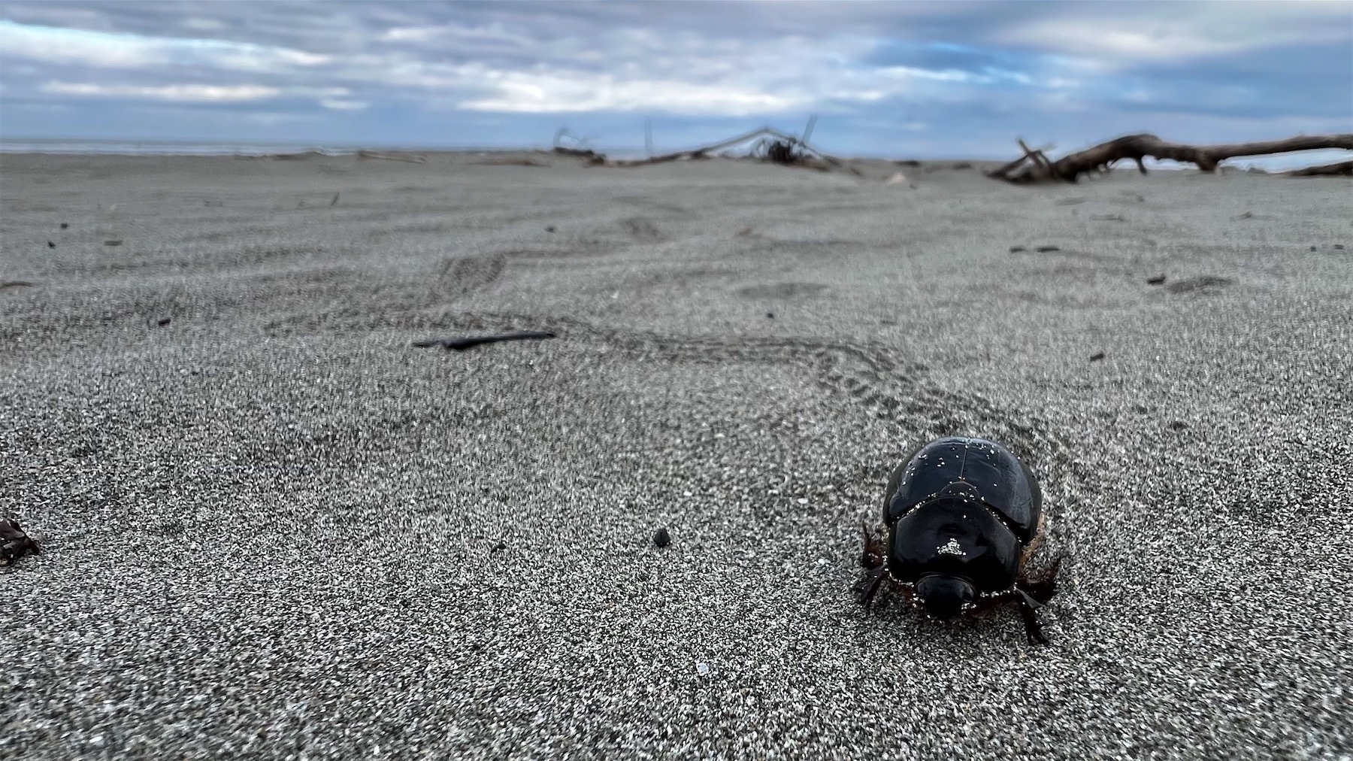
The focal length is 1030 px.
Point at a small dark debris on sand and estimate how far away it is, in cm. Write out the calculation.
Location: (483, 340)
Edges: (416, 346), (554, 335)
Size in the image = √((554 − 416)² + (346 − 335)²) = 138 px
Real size ≈ 5.0 cm
Distance = focal length × real size / size in the image = 1030 × 5.0 / 138 = 37.3 cm
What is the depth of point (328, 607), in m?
0.219
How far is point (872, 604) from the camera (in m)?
0.220
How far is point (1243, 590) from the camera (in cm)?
21.6
